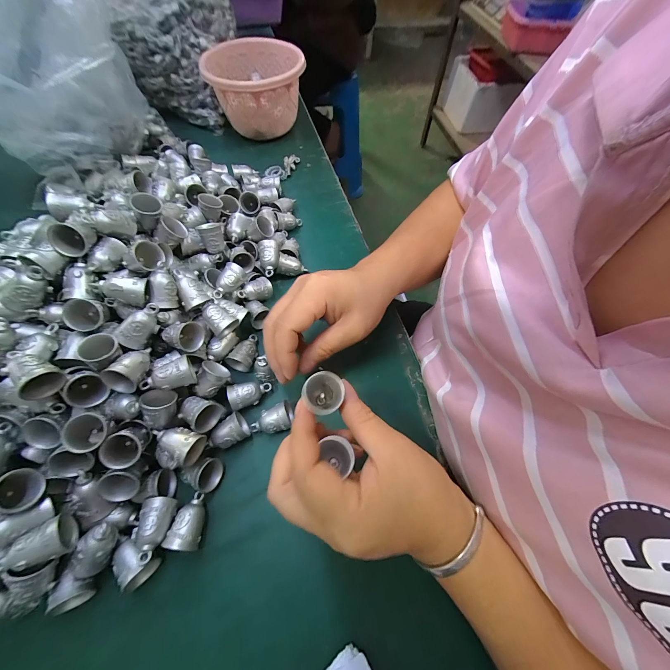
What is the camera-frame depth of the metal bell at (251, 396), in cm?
26.1
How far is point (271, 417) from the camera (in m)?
0.240
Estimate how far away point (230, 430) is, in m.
0.233
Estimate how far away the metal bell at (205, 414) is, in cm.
22.9
